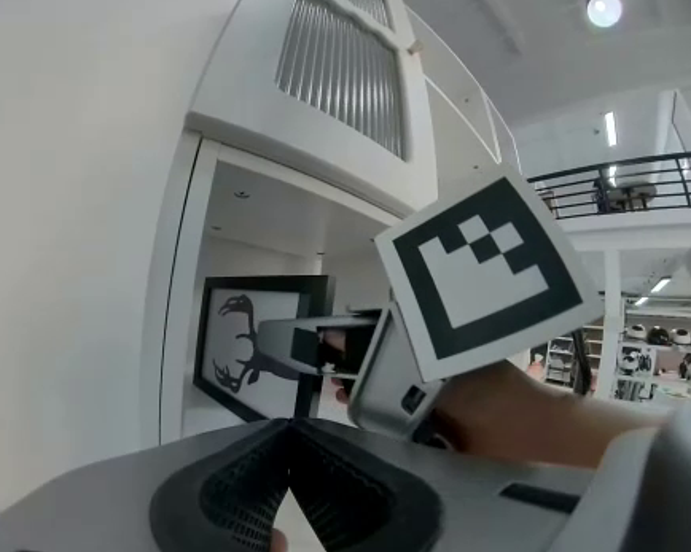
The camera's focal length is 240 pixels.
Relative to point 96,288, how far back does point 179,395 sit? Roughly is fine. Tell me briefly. The difference in camera distance, point 179,395 minus point 96,288, is 26 mm.
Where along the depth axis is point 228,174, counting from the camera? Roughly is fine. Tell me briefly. Looking through the camera, point 228,174 is about 180 mm away.
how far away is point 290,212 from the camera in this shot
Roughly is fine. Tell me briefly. Point 290,212 sits 263 mm from the camera.
